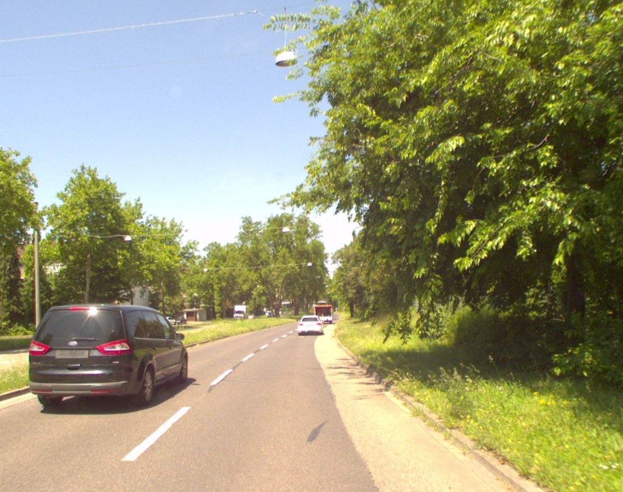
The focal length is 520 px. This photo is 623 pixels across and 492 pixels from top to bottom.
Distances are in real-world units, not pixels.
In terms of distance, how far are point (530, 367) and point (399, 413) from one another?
440cm

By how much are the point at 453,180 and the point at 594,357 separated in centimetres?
345

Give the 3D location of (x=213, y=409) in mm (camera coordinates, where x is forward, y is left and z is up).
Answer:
(8160, 1613, -2621)

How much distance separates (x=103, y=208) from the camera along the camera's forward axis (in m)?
41.9

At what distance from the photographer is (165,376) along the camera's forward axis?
9.76m

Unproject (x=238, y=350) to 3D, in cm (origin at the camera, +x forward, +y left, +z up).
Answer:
(2322, 340, -469)

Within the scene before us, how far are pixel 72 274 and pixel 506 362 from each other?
42689 millimetres

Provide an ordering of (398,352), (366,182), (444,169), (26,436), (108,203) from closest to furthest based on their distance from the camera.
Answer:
1. (26,436)
2. (444,169)
3. (366,182)
4. (398,352)
5. (108,203)

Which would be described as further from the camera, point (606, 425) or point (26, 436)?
point (26, 436)

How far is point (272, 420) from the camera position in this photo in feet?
23.9

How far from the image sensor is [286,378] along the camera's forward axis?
1233 cm

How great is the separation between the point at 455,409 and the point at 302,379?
619 centimetres

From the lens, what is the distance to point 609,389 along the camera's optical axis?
8.10 metres

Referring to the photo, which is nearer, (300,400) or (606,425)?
(606,425)

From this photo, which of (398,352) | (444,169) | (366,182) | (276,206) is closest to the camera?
(444,169)

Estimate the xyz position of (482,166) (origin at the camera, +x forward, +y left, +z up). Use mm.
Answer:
(7827, -2401, 1088)

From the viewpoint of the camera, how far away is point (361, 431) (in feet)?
22.2

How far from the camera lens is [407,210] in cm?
838

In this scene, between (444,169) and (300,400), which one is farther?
(300,400)

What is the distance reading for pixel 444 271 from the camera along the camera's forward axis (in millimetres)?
11487

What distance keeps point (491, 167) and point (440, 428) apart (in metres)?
4.04

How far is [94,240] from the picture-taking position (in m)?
41.7

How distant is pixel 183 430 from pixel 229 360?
11.2 meters
